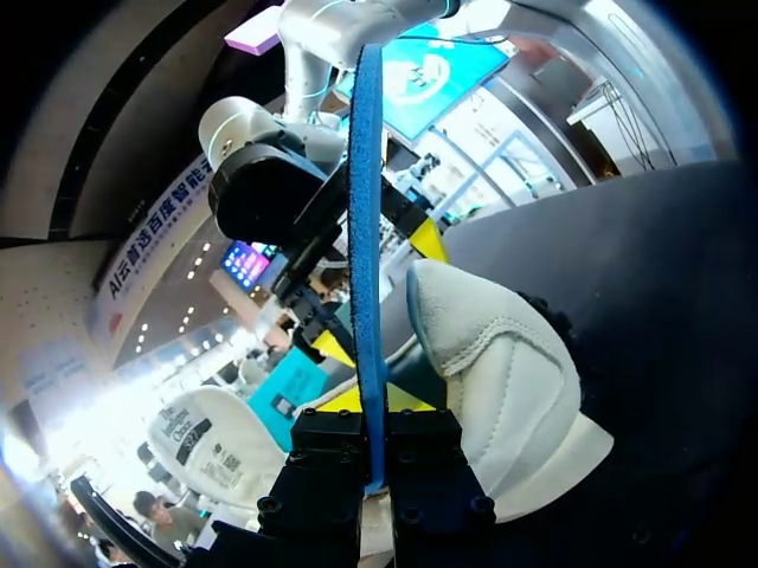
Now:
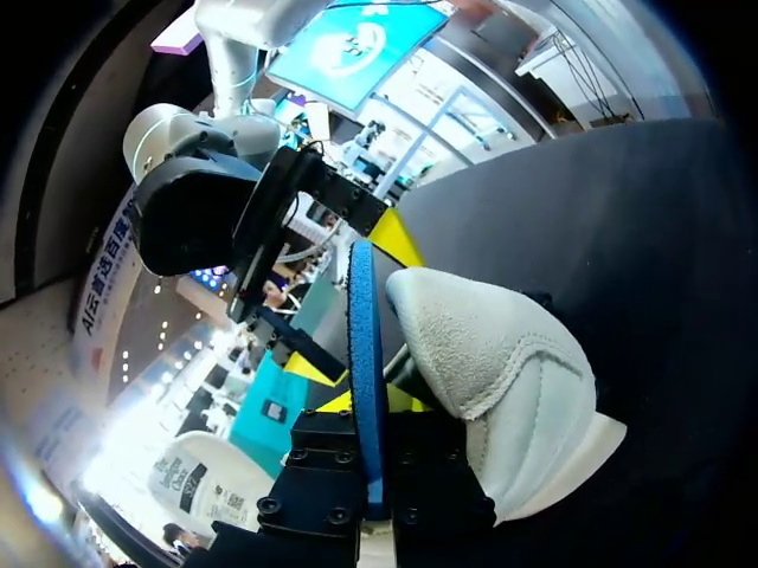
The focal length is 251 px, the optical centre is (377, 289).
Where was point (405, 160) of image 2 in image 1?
[455, 197]
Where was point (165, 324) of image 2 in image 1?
[190, 310]
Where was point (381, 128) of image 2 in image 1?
[436, 162]
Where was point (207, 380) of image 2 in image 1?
[220, 373]
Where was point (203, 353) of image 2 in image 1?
[222, 346]
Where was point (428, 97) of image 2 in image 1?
[484, 137]
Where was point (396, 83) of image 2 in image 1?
[455, 119]
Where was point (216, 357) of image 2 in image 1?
[233, 354]
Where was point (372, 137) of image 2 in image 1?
[426, 170]
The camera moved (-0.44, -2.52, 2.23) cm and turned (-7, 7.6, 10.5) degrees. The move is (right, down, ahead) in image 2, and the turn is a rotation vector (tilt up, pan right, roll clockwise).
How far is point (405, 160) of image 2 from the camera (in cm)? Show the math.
In image 1: (455, 197)
Lens distortion: too large to triangulate
Depth ≈ 188.5 cm
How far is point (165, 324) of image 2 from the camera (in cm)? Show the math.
In image 1: (190, 310)
Lens distortion: too large to triangulate
Depth ≈ 495.4 cm
